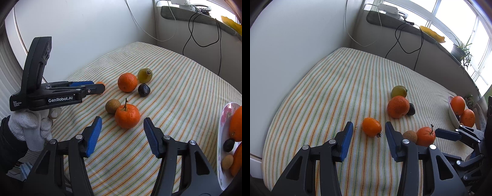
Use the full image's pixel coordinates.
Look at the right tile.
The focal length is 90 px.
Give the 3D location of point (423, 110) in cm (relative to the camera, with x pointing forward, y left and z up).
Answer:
(19.7, -13.1, -2.6)

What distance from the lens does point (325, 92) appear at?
15.2 centimetres

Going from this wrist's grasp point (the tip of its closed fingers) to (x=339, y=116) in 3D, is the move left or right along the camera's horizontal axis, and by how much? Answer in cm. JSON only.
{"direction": "left", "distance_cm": 4.4}

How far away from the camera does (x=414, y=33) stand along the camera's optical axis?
14.36 inches

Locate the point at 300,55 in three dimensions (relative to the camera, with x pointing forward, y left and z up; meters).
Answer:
(0.132, 0.138, 0.092)

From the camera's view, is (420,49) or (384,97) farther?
(420,49)

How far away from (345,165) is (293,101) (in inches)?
5.15

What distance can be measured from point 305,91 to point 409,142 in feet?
0.588

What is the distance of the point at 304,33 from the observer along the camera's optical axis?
0.365 feet

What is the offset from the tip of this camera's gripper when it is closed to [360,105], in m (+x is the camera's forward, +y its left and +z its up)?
(0.025, 0.014, 0.027)

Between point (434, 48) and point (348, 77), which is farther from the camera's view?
point (434, 48)

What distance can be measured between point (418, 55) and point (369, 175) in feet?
1.981

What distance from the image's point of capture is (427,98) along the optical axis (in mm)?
236

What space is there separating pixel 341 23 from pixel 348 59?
0.161m

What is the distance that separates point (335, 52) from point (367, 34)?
0.274 m

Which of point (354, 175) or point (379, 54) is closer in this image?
point (354, 175)

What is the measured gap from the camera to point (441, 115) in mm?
208

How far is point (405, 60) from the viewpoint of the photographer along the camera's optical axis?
1.631 feet

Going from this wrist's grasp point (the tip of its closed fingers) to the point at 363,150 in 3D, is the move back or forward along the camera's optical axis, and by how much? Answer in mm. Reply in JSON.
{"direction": "back", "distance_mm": 22}

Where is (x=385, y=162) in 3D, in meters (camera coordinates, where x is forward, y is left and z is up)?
(0.104, -0.022, -0.084)

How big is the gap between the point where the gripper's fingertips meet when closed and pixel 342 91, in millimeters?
77

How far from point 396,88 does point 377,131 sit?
0.341 ft

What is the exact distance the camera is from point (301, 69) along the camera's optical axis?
0.501ft

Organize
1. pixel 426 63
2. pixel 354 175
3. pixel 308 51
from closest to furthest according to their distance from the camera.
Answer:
pixel 354 175, pixel 308 51, pixel 426 63

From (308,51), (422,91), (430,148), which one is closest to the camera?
(430,148)

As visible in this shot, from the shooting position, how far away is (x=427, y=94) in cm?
25.1

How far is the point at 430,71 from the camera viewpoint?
518 millimetres
